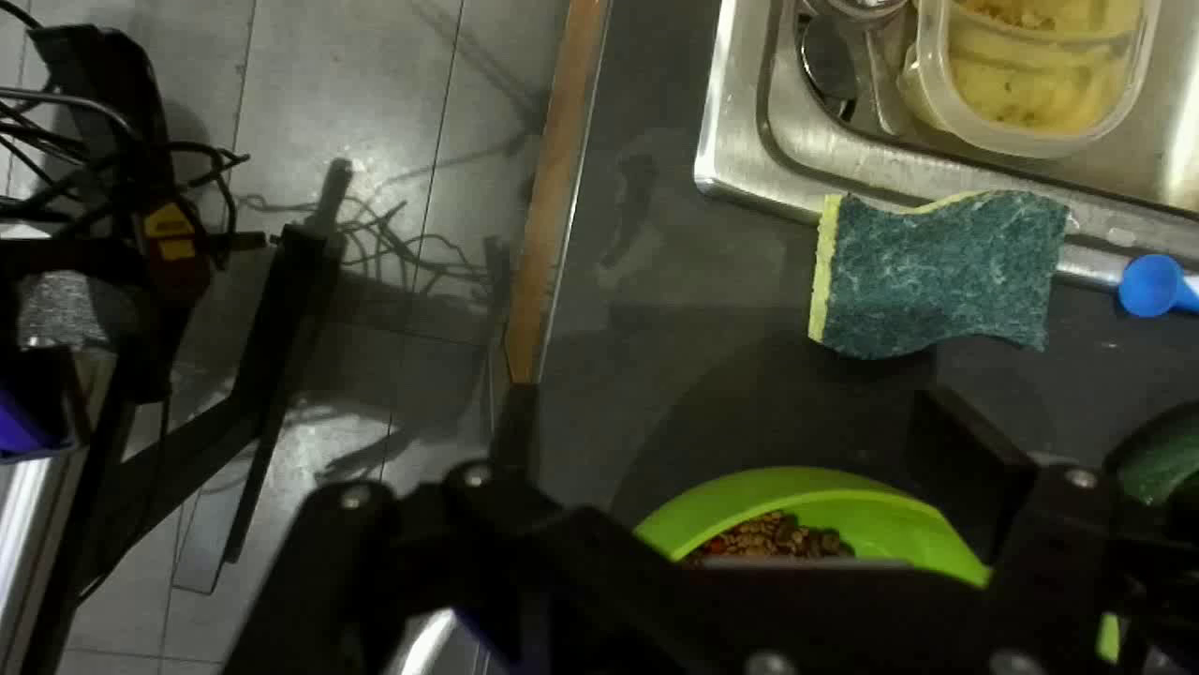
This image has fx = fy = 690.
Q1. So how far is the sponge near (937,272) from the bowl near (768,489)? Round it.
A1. ~0.13 m

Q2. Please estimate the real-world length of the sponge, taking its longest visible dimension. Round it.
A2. ~0.11 m

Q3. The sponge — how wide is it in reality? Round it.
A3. ~0.06 m

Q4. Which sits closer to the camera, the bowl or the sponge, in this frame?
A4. The bowl

